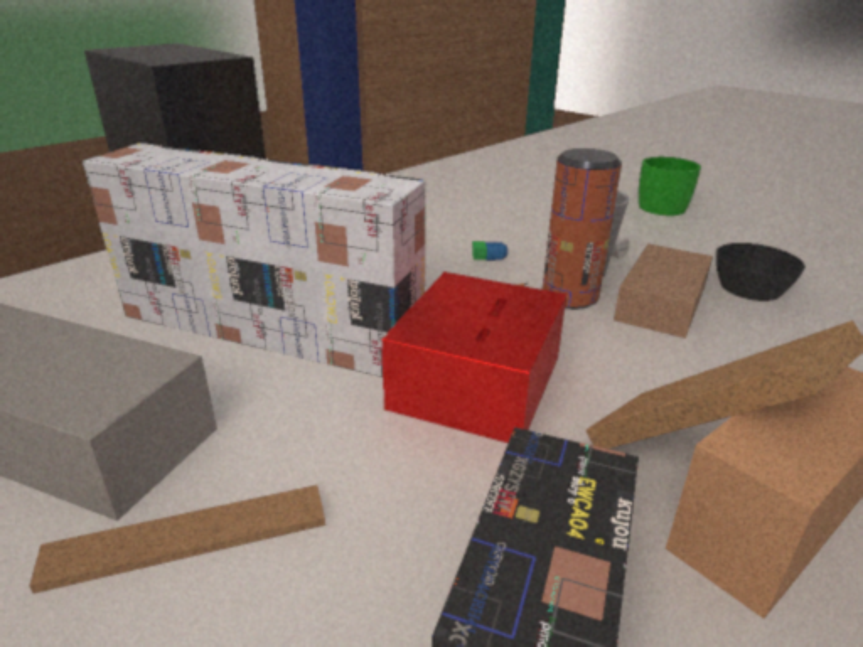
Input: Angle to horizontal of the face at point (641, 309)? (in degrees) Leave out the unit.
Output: 90
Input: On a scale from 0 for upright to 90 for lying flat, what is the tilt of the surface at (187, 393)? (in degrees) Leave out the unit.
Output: 0
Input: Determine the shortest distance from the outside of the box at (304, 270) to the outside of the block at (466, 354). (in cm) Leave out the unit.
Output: 0.7
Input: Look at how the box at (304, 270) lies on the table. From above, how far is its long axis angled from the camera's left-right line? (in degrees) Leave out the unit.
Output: 21
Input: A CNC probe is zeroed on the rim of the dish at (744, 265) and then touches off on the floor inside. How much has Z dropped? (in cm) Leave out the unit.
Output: 2.7
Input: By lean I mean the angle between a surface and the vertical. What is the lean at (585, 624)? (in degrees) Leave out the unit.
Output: 90
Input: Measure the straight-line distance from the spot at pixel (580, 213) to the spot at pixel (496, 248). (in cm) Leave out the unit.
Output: 14.2
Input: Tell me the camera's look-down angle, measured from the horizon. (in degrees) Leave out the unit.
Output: 30
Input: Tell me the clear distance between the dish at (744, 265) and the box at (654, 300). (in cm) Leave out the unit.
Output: 0.6
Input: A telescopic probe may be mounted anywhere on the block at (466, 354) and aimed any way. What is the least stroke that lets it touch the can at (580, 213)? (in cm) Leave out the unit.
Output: 8.1
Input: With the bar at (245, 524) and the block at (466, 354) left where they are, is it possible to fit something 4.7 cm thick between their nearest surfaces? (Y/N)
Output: Y
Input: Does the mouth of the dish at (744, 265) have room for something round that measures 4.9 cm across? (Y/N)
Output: Y
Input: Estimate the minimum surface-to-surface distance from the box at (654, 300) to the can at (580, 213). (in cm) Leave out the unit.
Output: 2.0
